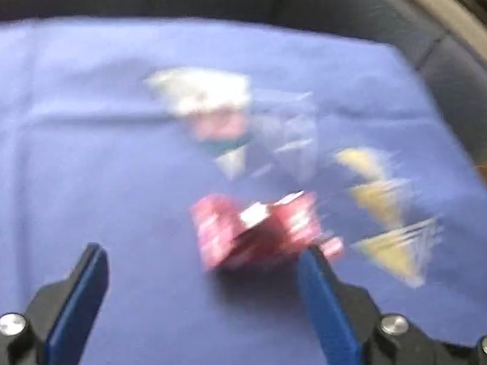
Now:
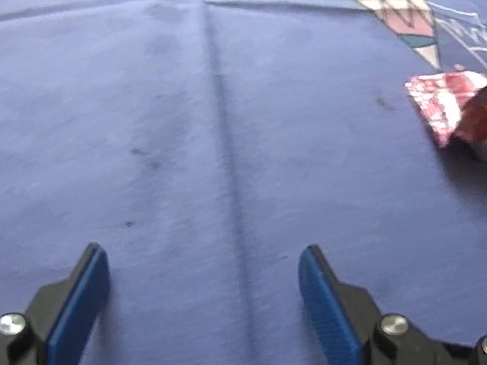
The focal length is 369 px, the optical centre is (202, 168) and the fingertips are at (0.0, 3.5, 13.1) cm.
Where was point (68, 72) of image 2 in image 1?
out of view
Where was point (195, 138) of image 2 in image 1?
[2, 279]
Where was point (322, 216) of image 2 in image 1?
[98, 341]
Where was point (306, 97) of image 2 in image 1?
[92, 232]
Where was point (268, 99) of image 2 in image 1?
[60, 236]
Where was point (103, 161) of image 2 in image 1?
out of view
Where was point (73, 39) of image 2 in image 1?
out of view
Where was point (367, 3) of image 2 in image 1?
[177, 107]
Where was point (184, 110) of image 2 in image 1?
out of view
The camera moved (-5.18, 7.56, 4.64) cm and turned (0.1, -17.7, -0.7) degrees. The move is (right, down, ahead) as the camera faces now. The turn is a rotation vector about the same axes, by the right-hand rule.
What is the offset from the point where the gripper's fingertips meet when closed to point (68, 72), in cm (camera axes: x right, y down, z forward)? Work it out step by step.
In image 1: out of view, so can't triangulate
Depth ≈ 18.5 cm
Right of the camera ≈ -7.3 cm
Down from the camera ≈ -5.2 cm
Offset = (right, down, depth) - fingertips = (-7.3, -5.2, 18.5) - (0.0, 3.5, 13.1) = (-7.3, -8.7, 5.4) cm
Would closing now pinch that exact spot? no
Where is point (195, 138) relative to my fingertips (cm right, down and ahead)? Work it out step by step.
In image 1: (2, 279)
Lens distortion: too large to triangulate
Depth ≈ 16.3 cm
Right of the camera = (x - centre x) × depth / focal length = (195 - 202) × 16.3 / 369 = -0.3 cm
Down from the camera = (y - centre y) × depth / focal length = (138 - 168) × 16.3 / 369 = -1.3 cm
Offset = (right, down, depth) - fingertips = (-0.3, -1.3, 16.3) - (0.0, 3.5, 13.1) = (-0.3, -4.8, 3.2) cm
Would closing now pinch that exact spot? no
